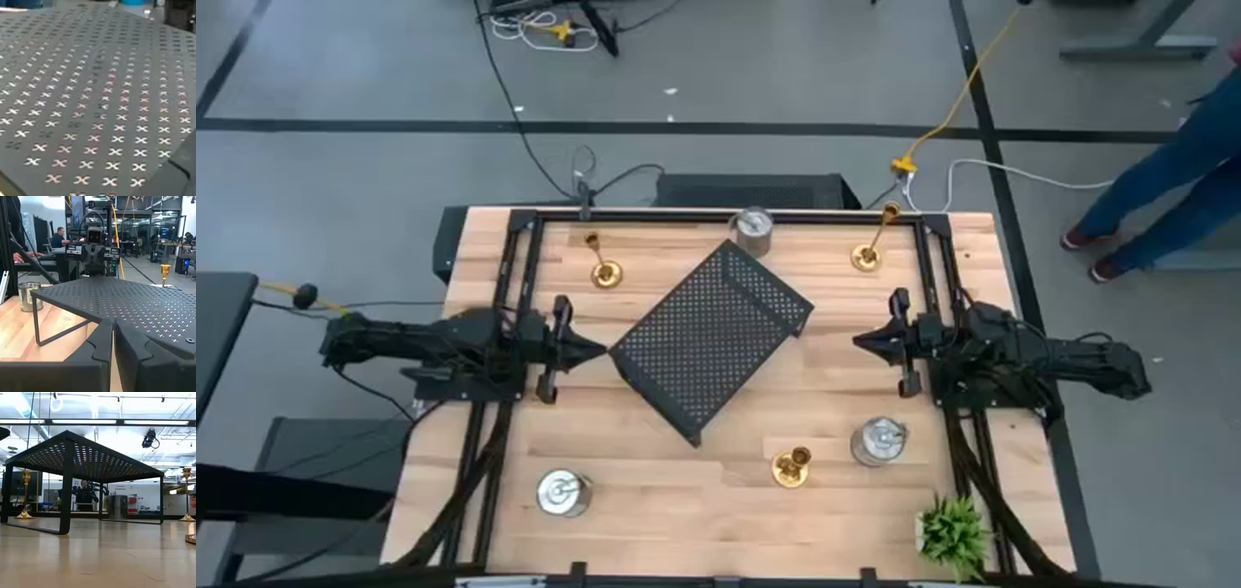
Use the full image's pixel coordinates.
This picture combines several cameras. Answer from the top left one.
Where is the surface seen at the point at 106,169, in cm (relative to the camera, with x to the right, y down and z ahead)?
(0.5, 3.1, 18.7)

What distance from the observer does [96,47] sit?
33.1cm

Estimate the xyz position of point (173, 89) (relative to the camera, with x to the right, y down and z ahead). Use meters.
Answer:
(0.047, -0.005, 0.261)

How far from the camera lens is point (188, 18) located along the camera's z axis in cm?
71.7

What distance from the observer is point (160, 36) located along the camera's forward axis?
0.357 metres

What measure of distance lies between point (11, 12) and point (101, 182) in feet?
0.884

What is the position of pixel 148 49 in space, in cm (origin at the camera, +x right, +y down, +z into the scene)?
(4.0, -3.8, 32.6)

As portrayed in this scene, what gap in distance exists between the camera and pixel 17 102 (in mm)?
246

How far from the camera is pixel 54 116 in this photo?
0.230 m

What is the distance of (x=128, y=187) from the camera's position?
0.574 ft

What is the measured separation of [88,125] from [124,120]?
1.9 cm

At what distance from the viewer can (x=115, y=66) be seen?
0.966ft

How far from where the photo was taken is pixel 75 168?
0.620 feet

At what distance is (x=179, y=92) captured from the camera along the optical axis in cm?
25.6
